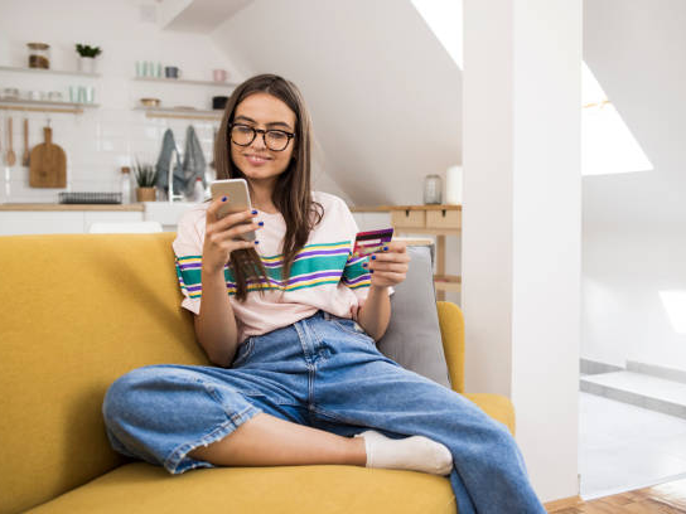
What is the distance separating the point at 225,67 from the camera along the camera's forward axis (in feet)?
18.3

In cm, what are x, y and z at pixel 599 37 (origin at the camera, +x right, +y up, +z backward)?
(105, 90, -272)

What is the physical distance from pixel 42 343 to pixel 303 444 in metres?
0.51

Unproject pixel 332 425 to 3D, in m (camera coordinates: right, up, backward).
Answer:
(-0.02, -0.35, -1.37)

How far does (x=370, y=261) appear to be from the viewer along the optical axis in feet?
4.83

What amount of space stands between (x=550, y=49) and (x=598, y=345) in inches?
94.8

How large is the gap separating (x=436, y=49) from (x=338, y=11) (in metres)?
0.74

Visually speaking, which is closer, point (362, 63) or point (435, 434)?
point (435, 434)

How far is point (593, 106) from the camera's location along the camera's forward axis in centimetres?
375

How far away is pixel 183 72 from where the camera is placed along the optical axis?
542 centimetres

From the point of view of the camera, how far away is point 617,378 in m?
3.49

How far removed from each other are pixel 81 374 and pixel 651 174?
2770mm

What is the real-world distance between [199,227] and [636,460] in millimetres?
1887

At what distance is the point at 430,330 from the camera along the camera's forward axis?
1728mm

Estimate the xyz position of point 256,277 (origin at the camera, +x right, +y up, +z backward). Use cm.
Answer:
(-20, -5, -152)

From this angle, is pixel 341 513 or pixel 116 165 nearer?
pixel 341 513

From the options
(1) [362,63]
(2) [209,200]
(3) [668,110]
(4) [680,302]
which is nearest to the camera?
(2) [209,200]

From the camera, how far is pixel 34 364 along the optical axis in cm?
119

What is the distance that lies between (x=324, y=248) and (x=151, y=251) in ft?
1.31

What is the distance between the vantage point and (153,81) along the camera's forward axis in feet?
17.4

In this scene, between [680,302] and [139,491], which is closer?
[139,491]

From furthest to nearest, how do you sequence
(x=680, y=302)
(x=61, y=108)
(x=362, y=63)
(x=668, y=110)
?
1. (x=61, y=108)
2. (x=362, y=63)
3. (x=680, y=302)
4. (x=668, y=110)

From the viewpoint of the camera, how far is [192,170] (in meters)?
5.35
